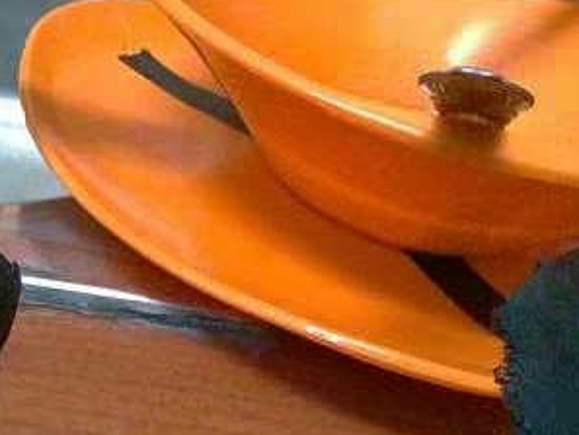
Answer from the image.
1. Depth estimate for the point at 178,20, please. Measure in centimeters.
17.4 centimeters
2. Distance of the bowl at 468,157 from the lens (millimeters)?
155 millimeters
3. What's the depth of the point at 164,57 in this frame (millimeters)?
296 millimeters
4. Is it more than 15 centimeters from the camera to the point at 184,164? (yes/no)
Yes
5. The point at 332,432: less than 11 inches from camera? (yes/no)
Yes
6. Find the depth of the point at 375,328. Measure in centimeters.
18.0 centimeters
